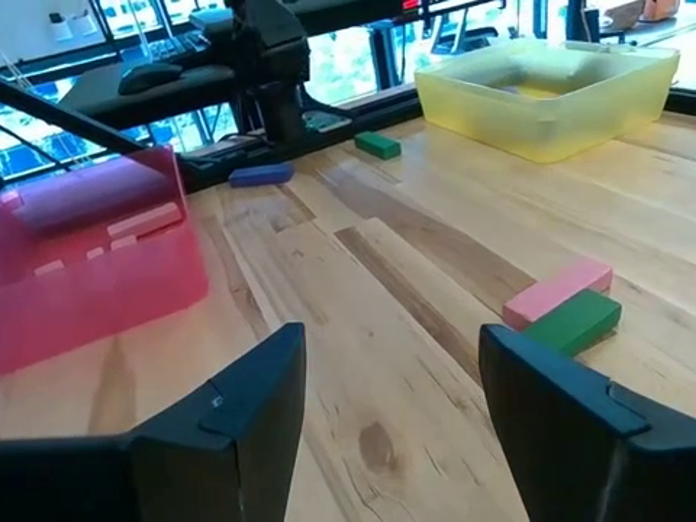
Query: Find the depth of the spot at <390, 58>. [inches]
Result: 112.1 in
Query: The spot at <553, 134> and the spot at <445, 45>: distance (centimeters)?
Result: 337.3 cm
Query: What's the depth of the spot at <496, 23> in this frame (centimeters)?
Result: 350.3 cm
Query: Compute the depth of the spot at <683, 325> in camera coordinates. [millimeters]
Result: 262 mm
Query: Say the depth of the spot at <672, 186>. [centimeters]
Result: 38.7 cm
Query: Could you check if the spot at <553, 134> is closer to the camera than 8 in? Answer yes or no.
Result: no
